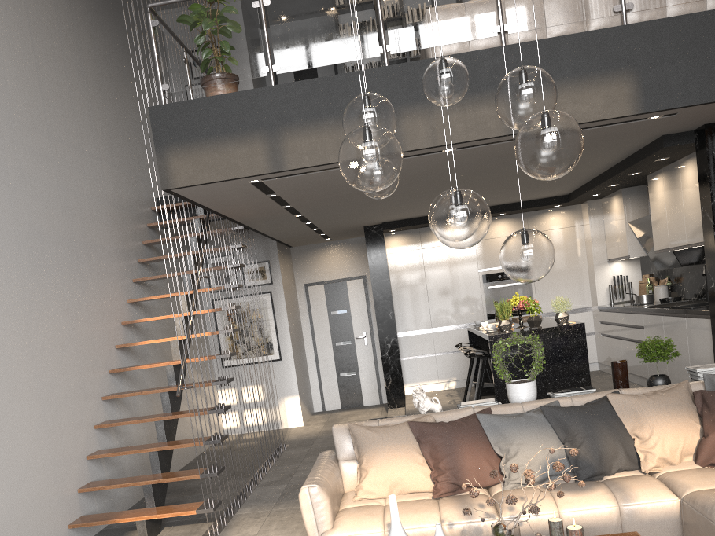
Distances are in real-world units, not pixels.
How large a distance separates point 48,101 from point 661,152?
5342mm

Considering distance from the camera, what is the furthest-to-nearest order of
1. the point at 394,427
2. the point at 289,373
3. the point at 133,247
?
the point at 289,373 > the point at 133,247 > the point at 394,427

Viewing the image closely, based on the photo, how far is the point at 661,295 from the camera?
8292mm

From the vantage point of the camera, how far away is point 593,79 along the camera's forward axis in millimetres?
5025

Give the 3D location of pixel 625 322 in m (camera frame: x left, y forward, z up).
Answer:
(-3.17, 8.18, -0.65)

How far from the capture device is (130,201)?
25.5 ft

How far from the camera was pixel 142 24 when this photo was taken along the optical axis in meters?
9.34

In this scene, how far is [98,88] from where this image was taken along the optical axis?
7464 millimetres

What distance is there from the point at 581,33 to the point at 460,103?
930mm

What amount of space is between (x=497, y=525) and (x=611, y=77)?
348 centimetres

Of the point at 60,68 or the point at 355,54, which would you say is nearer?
the point at 355,54

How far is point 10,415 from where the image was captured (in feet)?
15.5

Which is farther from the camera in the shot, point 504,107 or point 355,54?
point 355,54

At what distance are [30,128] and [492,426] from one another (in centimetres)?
441

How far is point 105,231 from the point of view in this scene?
6949mm

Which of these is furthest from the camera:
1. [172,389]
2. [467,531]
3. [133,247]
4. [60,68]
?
[133,247]

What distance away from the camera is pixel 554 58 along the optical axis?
505 cm

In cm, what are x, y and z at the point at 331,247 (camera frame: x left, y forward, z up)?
(41, 1094, 30)

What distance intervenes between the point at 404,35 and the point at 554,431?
2.96 metres

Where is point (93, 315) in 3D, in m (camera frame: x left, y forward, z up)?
(2.43, 6.30, -0.44)

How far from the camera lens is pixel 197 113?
5.20 meters

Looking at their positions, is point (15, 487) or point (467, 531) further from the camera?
point (15, 487)

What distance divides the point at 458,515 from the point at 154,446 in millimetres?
3026
